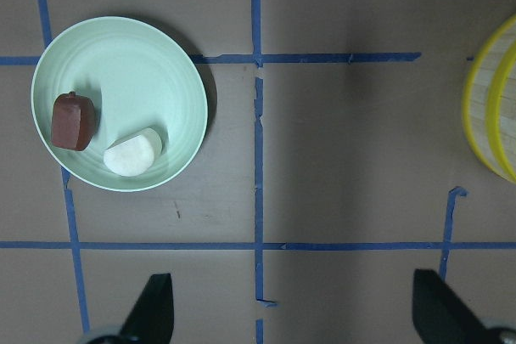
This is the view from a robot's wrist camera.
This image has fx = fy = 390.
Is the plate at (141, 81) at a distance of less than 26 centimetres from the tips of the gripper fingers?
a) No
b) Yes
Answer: a
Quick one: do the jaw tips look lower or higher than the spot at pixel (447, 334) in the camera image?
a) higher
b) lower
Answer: a
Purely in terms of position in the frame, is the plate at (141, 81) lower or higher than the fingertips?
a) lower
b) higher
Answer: b
